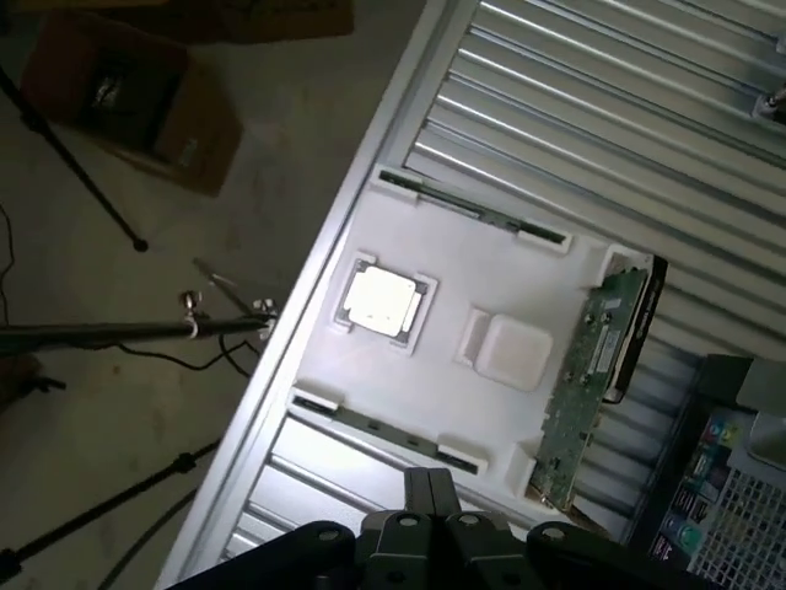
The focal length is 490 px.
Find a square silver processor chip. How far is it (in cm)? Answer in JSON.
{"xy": [383, 300], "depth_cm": 34.1}
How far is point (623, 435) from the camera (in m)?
0.353
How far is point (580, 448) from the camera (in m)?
0.269
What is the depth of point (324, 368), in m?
0.356
